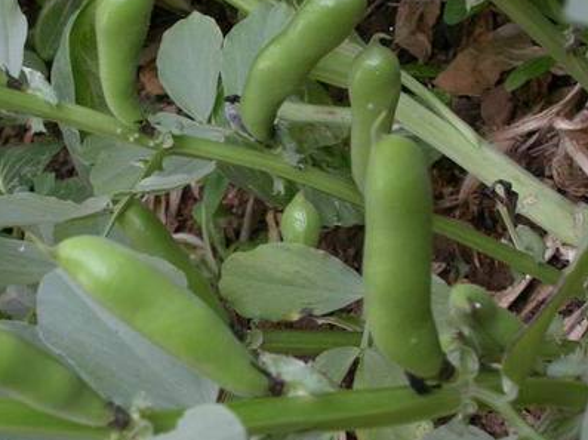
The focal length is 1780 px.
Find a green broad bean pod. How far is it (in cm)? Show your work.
Pixel: (402, 260)
Endpoints: (393, 135), (413, 375)
Size in the image = √((413 − 393)² + (375 − 135)²) = 241 px
Physical size ≈ 7.9 cm
Distance = focal length × physical size ÷ size in the image = 1780 × 7.9 ÷ 241 = 58.3 cm
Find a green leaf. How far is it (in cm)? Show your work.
Pixel: (113, 351)
Endpoints: (37, 300), (211, 402)
Size in the image = √((211 − 37)² + (402 − 300)²) = 202 px
Physical size ≈ 7.5 cm
Distance = focal length × physical size ÷ size in the image = 1780 × 7.5 ÷ 202 = 66.1 cm
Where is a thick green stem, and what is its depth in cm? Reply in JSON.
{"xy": [203, 151], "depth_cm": 79.2}
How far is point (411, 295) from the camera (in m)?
0.590
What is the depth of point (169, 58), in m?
0.882
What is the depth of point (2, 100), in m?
0.771
